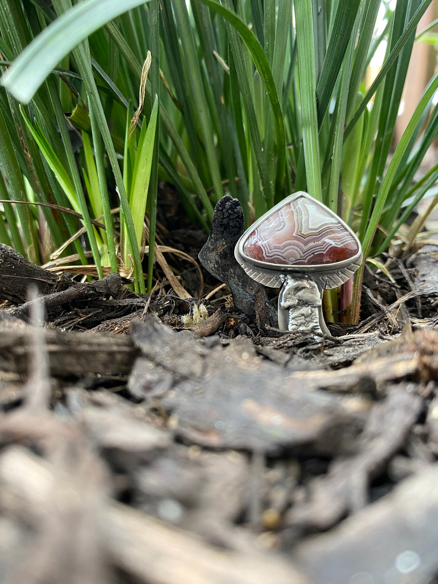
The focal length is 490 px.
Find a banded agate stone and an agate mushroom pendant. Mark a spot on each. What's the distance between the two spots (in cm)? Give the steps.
Banded agate stone: pixel (300, 236), depth ≈ 13.7 cm
Agate mushroom pendant: pixel (299, 258), depth ≈ 13.8 cm
Gap in the image plane ≈ 0.6 cm
Depth gap = 13.8 - 13.7 = 0.1 cm
Distance = √(gap in the image plane² + depth gap²) = √(0.6² + 0.1²) = 0.6 cm
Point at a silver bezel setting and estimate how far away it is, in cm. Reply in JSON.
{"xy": [281, 270], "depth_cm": 14.1}
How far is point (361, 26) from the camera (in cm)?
15.4
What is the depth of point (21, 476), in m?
0.08
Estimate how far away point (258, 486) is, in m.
0.08
